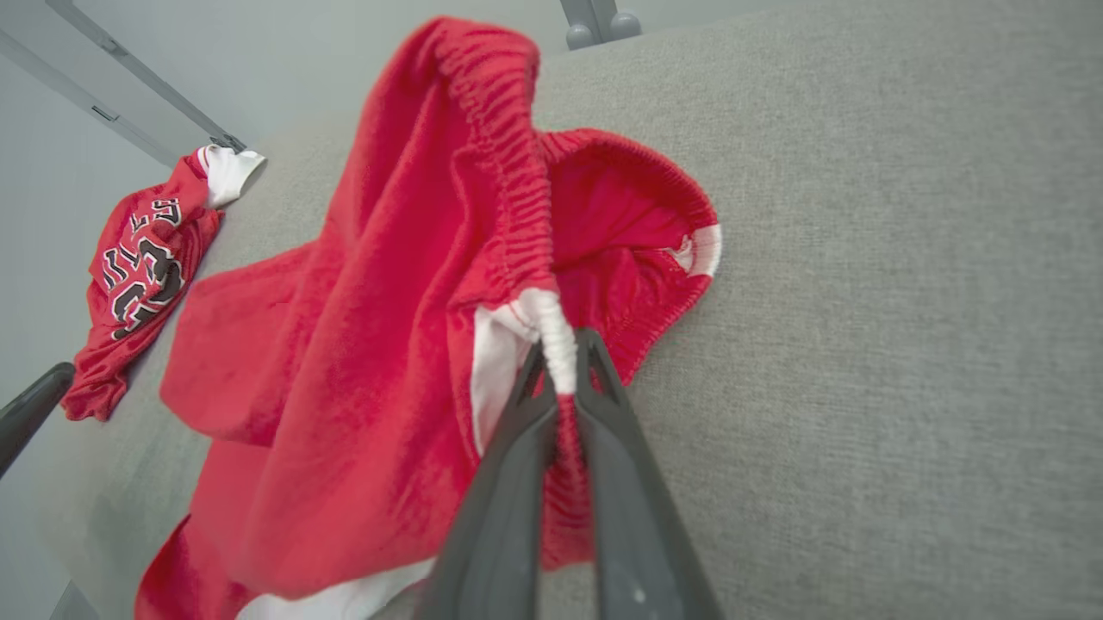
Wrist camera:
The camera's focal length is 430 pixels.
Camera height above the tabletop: 6.4in.
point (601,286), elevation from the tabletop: 1.0in.
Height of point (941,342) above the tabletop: 0.0in.
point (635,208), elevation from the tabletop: 1.7in.
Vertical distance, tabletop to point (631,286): 0.8in.
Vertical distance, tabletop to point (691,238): 0.8in.
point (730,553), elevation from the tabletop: 0.0in.
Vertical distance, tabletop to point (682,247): 0.7in.
